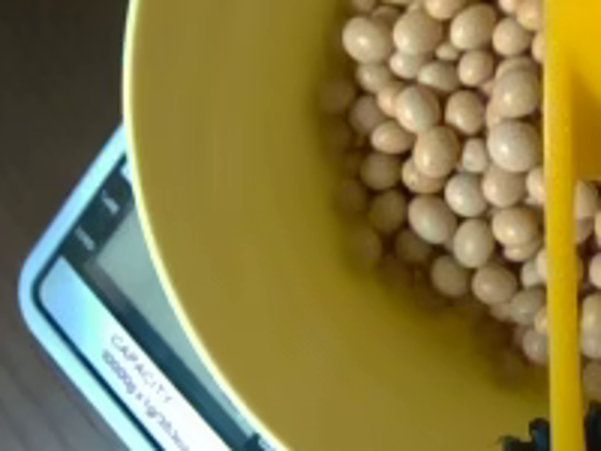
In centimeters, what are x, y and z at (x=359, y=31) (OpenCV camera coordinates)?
(0.9, -3.0, 15.3)

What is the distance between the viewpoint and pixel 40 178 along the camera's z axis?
9.95 inches

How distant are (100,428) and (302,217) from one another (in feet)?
0.371

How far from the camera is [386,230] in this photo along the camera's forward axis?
159 mm

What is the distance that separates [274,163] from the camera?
0.504 feet

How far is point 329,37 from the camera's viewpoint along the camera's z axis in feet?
0.521

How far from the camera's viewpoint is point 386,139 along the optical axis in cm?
15.6

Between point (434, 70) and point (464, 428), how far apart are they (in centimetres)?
5.4

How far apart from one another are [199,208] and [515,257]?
47 mm

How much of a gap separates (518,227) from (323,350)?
1.34 inches

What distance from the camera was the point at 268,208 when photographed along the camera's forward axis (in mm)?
151

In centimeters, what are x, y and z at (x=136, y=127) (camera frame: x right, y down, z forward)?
(-2.1, -1.3, 13.8)

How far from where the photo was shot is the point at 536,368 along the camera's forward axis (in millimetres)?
150

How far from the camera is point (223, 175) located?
146 millimetres

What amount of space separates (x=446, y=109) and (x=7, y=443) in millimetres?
156

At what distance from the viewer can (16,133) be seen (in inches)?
10.07

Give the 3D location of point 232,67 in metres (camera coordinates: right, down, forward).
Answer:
(-0.009, -0.023, 0.148)
